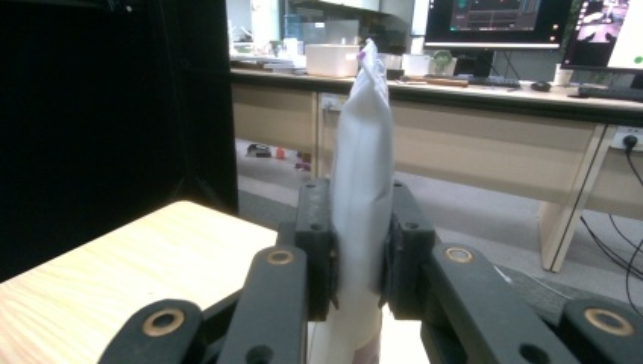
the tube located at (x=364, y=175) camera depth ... 8cm
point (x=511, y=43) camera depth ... 145cm
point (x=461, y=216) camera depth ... 182cm
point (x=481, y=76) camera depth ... 163cm
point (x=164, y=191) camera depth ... 149cm
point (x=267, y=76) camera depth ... 120cm
